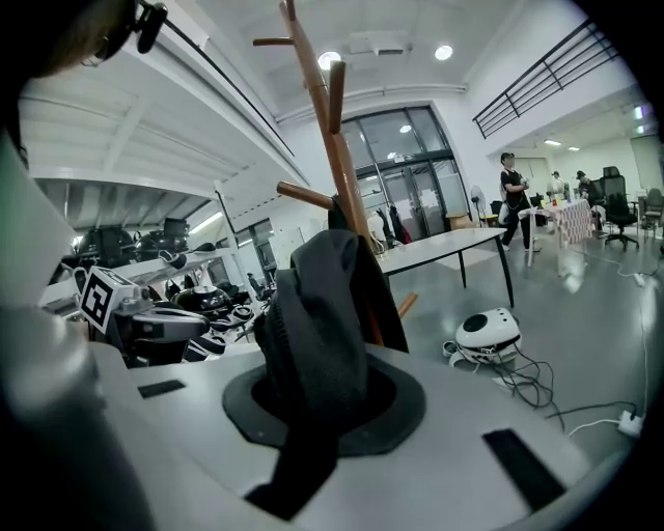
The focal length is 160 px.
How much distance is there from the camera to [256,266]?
4993mm

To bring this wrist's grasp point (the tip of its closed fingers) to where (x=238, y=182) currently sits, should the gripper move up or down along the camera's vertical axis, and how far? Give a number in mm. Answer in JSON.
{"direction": "up", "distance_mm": 1622}

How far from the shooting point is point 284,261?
411.6 centimetres

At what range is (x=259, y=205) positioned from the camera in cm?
439.8

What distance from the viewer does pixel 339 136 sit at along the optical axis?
182 mm

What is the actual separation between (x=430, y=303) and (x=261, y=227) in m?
4.96

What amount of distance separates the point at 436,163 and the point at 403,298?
457.3 centimetres

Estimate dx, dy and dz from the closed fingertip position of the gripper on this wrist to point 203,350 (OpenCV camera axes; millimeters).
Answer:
(-559, 333, 416)

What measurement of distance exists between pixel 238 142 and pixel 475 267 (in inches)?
147.20

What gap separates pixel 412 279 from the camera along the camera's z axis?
8.046ft

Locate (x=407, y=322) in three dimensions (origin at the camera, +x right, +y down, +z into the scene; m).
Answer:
(0.775, 0.612, 1.469)

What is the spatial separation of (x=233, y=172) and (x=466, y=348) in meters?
3.70

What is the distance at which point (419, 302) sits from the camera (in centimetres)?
172.3

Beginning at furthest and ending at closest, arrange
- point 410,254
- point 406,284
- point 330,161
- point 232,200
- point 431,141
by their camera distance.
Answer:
point 431,141, point 232,200, point 406,284, point 410,254, point 330,161

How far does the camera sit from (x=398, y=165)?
3.98 m

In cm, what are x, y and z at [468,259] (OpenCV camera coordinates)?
(248.1, -5.5, 232.2)

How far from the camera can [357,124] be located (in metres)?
3.95

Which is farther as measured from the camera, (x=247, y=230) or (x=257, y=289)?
(x=247, y=230)

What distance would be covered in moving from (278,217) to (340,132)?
467.1cm

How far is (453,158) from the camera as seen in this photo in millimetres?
3642

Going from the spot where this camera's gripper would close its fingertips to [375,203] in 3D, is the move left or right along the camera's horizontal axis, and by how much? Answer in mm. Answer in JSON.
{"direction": "right", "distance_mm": 1245}

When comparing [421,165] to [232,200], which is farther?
[421,165]

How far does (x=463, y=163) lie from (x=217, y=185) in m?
5.84

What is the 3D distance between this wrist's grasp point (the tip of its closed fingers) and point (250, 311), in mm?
981

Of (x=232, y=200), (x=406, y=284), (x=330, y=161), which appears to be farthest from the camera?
(x=232, y=200)

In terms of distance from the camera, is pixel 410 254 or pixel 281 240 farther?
pixel 281 240

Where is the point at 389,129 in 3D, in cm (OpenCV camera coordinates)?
(179.0, -417.5, 383.8)
